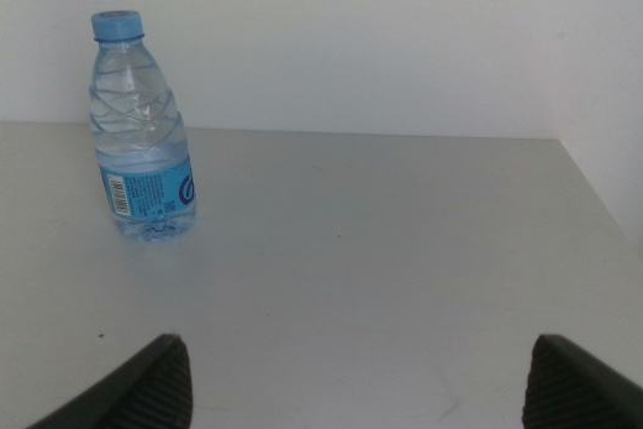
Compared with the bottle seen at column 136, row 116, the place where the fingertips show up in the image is lower.
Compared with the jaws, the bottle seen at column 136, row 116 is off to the left.
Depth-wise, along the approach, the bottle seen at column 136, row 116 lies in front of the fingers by 288 millimetres.
